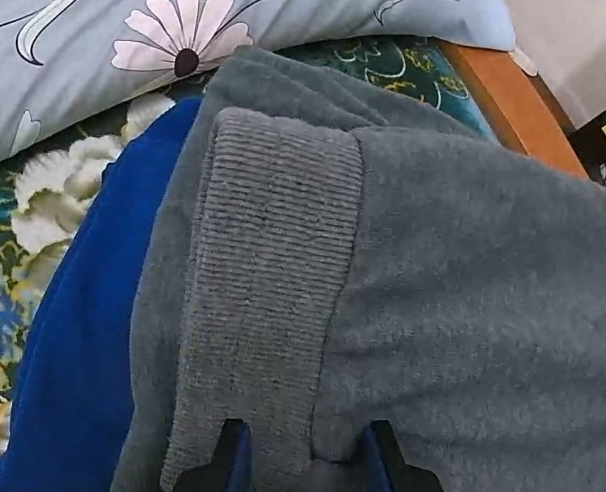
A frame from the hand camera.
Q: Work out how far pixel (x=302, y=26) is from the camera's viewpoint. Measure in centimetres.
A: Approximately 39.0 centimeters
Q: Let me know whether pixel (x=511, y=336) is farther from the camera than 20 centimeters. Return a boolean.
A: False
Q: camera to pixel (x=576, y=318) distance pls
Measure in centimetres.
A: Approximately 11.7 centimeters
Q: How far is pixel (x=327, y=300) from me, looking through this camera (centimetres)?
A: Approximately 10.3 centimeters
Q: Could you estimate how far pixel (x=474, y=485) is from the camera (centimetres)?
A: Approximately 10.4 centimeters
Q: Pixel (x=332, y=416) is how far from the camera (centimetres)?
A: Approximately 10.1 centimeters
